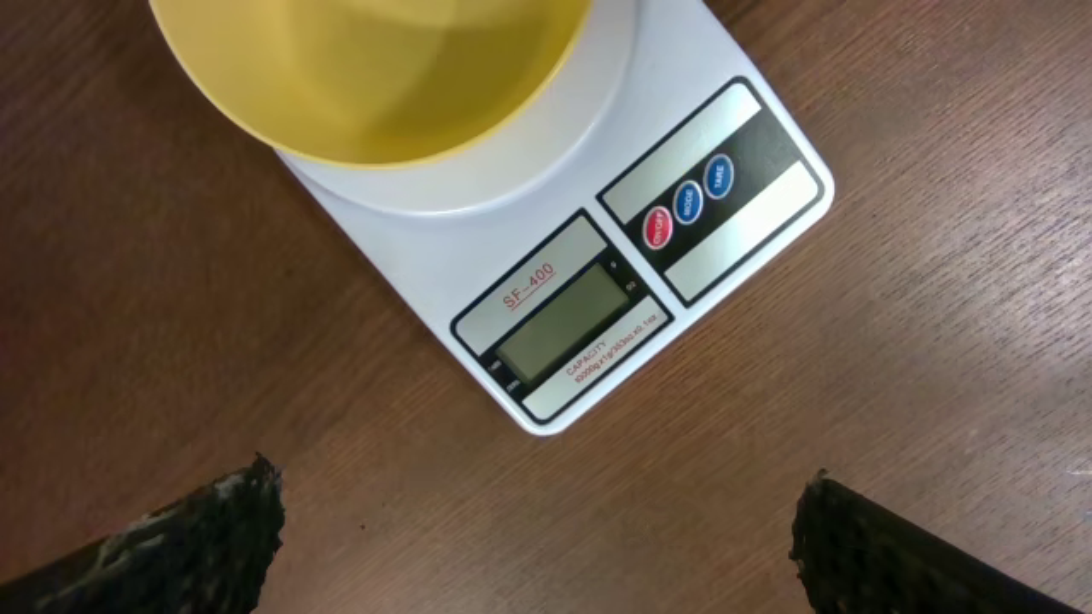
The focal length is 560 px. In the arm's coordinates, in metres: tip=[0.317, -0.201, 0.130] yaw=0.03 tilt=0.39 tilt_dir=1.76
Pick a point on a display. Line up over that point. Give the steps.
Display: at (586, 304)
Spot straight below the gripper: (564, 372)
Offset right in the image ≈ 0.008 m
Offset up in the image ≈ 0.027 m
Image right, in the arm's axes = (cos(yaw), sin(yaw)) = (cos(0.03), sin(0.03)) = (1.000, 0.030)
Image up, in the arm's axes = (-sin(yaw), cos(yaw)) = (-0.030, 1.000)
Move = offset right × image right + offset up × image up = 0.008 × (1.000, 0.030) + 0.027 × (-0.030, 1.000) = (0.007, 0.027) m
Goal = tip + move = (0.317, -0.201) + (0.007, 0.027) = (0.324, -0.174) m
Distance to move = √(0.007² + 0.027²) = 0.028 m
Lined up already (within 0.02 m)? 0.028 ≥ 0.02, so no
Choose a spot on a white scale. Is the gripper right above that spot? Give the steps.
White scale: at (558, 241)
Spot straight below the gripper: (564, 372)
Offset right in the image ≈ -0.002 m
Offset up in the image ≈ 0.051 m
Image right, in the arm's axes = (cos(yaw), sin(yaw)) = (cos(0.03), sin(0.03)) = (1.000, 0.030)
Image up, in the arm's axes = (-sin(yaw), cos(yaw)) = (-0.030, 1.000)
Move = offset right × image right + offset up × image up = -0.002 × (1.000, 0.030) + 0.051 × (-0.030, 1.000) = (-0.004, 0.051) m
Goal = tip + move = (0.317, -0.201) + (-0.004, 0.051) = (0.313, -0.150) m
Distance to move = √((-0.004)² + 0.051²) = 0.051 m
Lined up (within 0.02 m)? 0.051 ≥ 0.02, so no
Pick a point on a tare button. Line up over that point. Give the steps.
Tare button: at (688, 195)
Spot straight below the gripper: (564, 372)
Offset right in the image ≈ 0.045 m
Offset up in the image ≈ 0.068 m
Image right, in the arm's axes = (cos(yaw), sin(yaw)) = (cos(0.03), sin(0.03)) = (1.000, 0.030)
Image up, in the arm's axes = (-sin(yaw), cos(yaw)) = (-0.030, 1.000)
Move = offset right × image right + offset up × image up = 0.045 × (1.000, 0.030) + 0.068 × (-0.030, 1.000) = (0.043, 0.069) m
Goal = tip + move = (0.317, -0.201) + (0.043, 0.069) = (0.360, -0.132) m
Distance to move = √(0.043² + 0.069²) = 0.081 m
Lined up already (within 0.02 m)? 0.081 ≥ 0.02, so no
